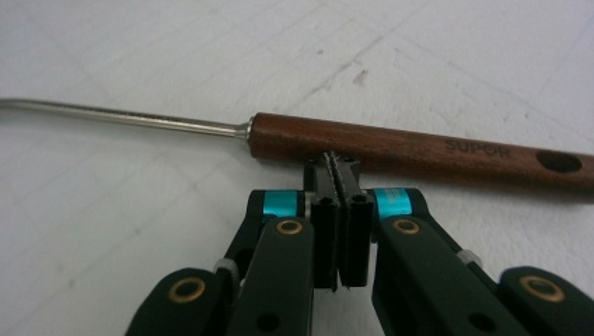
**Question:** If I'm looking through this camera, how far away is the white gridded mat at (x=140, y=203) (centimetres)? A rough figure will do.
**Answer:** Approximately 11 centimeters

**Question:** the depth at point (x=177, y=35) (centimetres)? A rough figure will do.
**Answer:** Approximately 15 centimeters

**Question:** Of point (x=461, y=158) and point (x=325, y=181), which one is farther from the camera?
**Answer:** Point (x=461, y=158)

